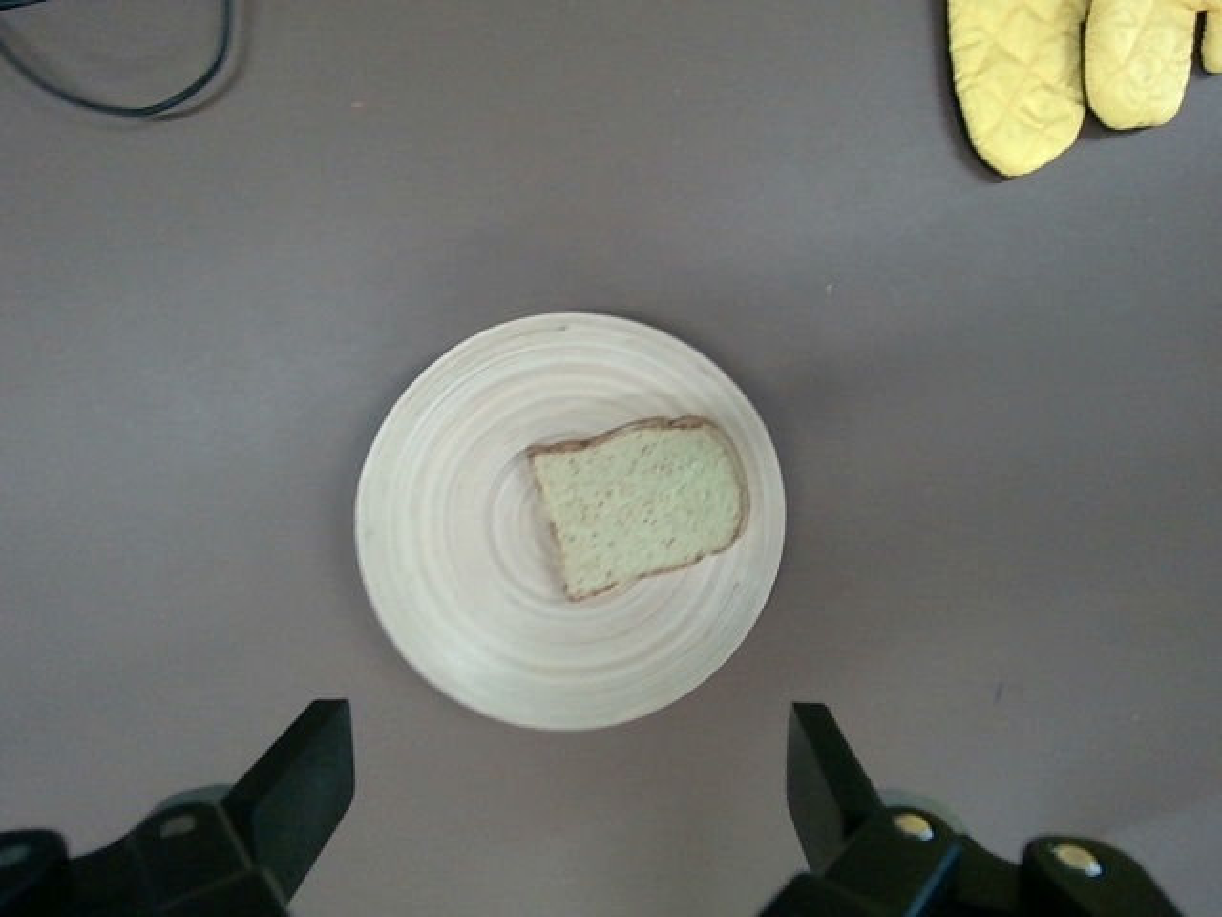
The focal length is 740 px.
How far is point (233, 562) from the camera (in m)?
0.530
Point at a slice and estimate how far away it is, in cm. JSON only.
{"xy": [642, 497], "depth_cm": 52.8}
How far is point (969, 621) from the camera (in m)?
0.618
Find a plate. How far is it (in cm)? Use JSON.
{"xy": [461, 572], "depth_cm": 54.0}
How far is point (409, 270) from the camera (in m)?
0.516
